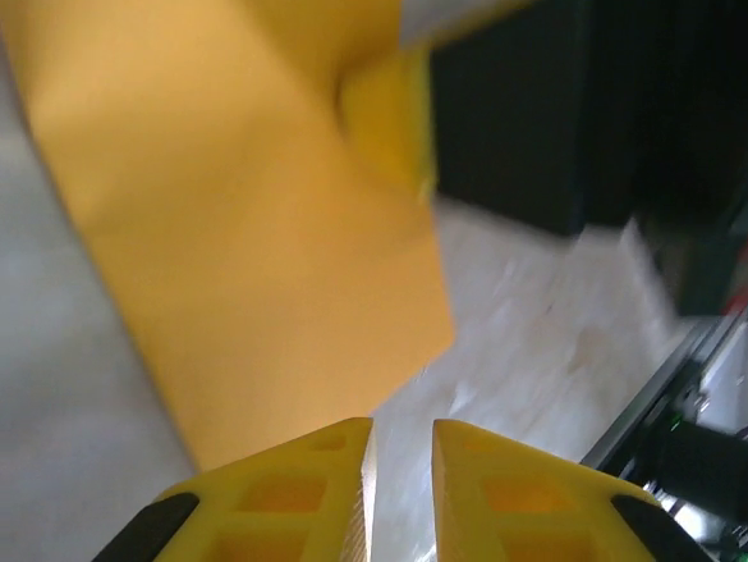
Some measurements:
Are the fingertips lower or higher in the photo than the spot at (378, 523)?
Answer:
higher
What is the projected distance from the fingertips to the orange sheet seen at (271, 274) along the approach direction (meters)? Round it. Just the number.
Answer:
0.05
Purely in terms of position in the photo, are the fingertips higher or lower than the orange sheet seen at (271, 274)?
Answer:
lower
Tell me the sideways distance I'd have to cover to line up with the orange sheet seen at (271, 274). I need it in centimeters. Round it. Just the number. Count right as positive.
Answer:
-4
